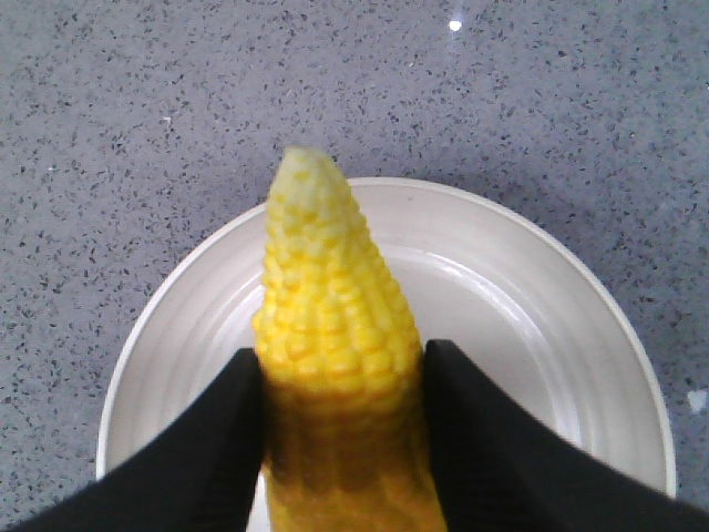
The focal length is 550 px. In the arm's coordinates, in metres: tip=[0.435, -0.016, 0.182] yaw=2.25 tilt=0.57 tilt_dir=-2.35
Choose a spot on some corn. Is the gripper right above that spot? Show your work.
Corn: pixel (338, 344)
Where the gripper would land: (342, 379)
Gap right in the image ≈ 0.000 m
Gap up in the image ≈ 0.008 m
Image right, in the arm's axes = (cos(yaw), sin(yaw)) = (cos(2.25), sin(2.25)) = (-0.628, 0.778)
Image up, in the arm's axes = (-sin(yaw), cos(yaw)) = (-0.778, -0.628)
Move = gap right × image right + gap up × image up = 0.000 × (-0.628, 0.778) + 0.008 × (-0.778, -0.628) = (-0.006, -0.005) m
Goal = tip + move = (0.435, -0.016) + (-0.006, -0.005) = (0.429, -0.021) m
Distance to move = √((-0.006)² + (-0.005)²) = 0.008 m
Lined up (within 0.02 m)? 0.008 < 0.02, so yes
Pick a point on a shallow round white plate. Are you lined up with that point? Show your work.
Shallow round white plate: pixel (491, 285)
Where the gripper would land: (342, 379)
Gap right in the image ≈ 0.054 m
Gap up in the image ≈ 0.032 m
Image right, in the arm's axes = (cos(yaw), sin(yaw)) = (cos(2.25), sin(2.25)) = (-0.628, 0.778)
Image up, in the arm's axes = (-sin(yaw), cos(yaw)) = (-0.778, -0.628)
Move = gap right × image right + gap up × image up = 0.054 × (-0.628, 0.778) + 0.032 × (-0.778, -0.628) = (-0.059, 0.022) m
Goal = tip + move = (0.435, -0.016) + (-0.059, 0.022) = (0.376, 0.006) m
Distance to move = √((-0.059)² + 0.022²) = 0.063 m
Lined up (within 0.02 m)? 0.063 ≥ 0.02, so no
